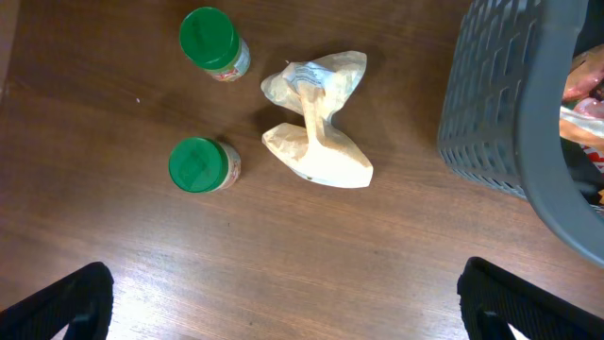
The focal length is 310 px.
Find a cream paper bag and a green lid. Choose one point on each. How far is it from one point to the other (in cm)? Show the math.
Cream paper bag: at (311, 89), depth ≈ 36.3 cm
Green lid: at (198, 157), depth ≈ 35.4 cm
Offset across the image ≈ 15.4 cm
Depth offset = 36.3 - 35.4 = 0.9 cm
Total distance = √(offset across the image² + depth offset²) = √(15.4² + 0.9²) = 15.4 cm
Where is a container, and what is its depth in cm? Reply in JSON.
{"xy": [519, 45], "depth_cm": 18.8}
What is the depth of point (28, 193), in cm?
46.5
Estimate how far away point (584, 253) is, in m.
0.14
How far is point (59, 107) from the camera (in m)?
0.46
